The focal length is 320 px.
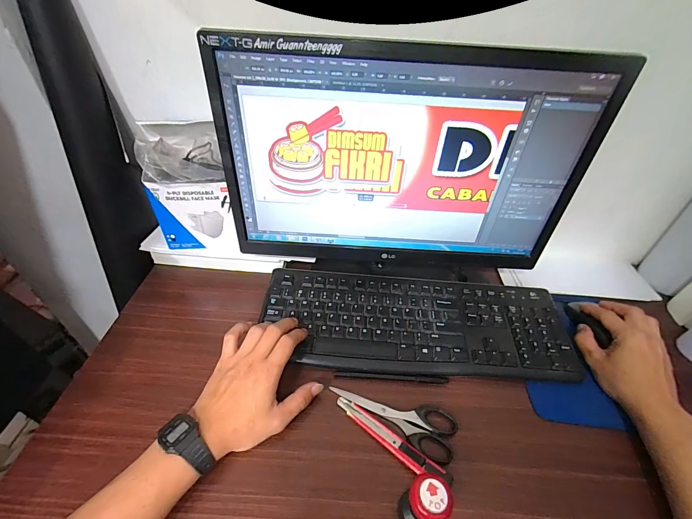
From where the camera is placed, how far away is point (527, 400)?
40.5 cm

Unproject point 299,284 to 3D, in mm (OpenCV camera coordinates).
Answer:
(-73, 39, 494)

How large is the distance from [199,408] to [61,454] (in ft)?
0.487

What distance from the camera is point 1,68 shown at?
383 millimetres

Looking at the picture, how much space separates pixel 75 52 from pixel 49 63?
3.2cm

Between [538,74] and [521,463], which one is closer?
[538,74]

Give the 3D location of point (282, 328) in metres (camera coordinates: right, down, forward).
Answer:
(-0.080, 0.087, 0.400)

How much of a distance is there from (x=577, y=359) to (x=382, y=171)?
36.7 centimetres

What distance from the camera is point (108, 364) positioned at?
40.1cm

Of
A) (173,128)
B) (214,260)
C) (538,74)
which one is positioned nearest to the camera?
(538,74)

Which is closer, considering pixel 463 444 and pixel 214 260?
pixel 463 444

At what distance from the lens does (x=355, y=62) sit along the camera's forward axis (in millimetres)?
317

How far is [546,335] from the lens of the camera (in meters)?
0.452

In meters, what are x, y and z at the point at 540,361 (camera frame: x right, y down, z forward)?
(0.261, 0.137, 0.425)

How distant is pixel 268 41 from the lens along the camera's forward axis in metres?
0.307

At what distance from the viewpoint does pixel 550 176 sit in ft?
1.263

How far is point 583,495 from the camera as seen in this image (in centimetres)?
33.1

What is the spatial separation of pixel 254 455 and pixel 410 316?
0.854ft

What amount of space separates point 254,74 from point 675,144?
645mm

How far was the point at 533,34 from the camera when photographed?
0.602 m

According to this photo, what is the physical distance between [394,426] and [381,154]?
12.58 inches

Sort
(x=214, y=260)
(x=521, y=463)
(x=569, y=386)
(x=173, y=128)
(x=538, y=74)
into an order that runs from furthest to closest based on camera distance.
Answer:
1. (x=214, y=260)
2. (x=173, y=128)
3. (x=569, y=386)
4. (x=521, y=463)
5. (x=538, y=74)
